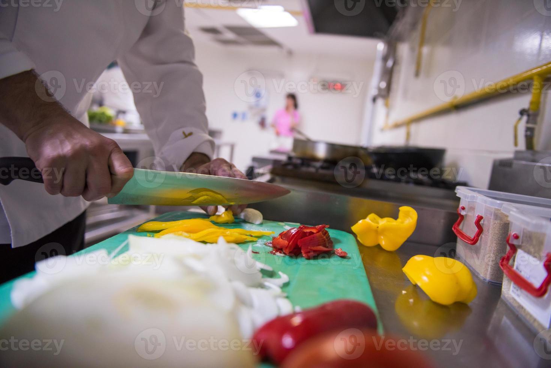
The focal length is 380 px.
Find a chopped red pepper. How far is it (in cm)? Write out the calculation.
Position in the image: (304, 241)
Edge pixels: (271, 243), (332, 240)
Apparent size = sqrt((332 - 271)**2 + (243 - 240)**2) = 61 px
Physical size ~ 6.5 cm
Distance from the camera = focal length * physical size / apparent size = 380 * 6.5 / 61 = 40.5 cm
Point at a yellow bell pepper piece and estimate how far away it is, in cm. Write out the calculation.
Position in the image: (216, 234)
Edge pixels: (177, 233), (257, 239)
Apparent size = sqrt((257 - 177)**2 + (239 - 233)**2) = 80 px
Physical size ~ 8.9 cm
Distance from the camera = focal length * physical size / apparent size = 380 * 8.9 / 80 = 42.3 cm
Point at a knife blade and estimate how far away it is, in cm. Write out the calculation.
Position in the image: (192, 190)
Edge pixels: (110, 198), (289, 192)
Apparent size = sqrt((289 - 110)**2 + (198 - 192)**2) = 179 px
Physical size ~ 21.8 cm
Distance from the camera = focal length * physical size / apparent size = 380 * 21.8 / 179 = 46.3 cm
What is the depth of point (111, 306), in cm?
24.9
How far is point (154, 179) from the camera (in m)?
0.440
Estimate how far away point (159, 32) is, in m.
0.629
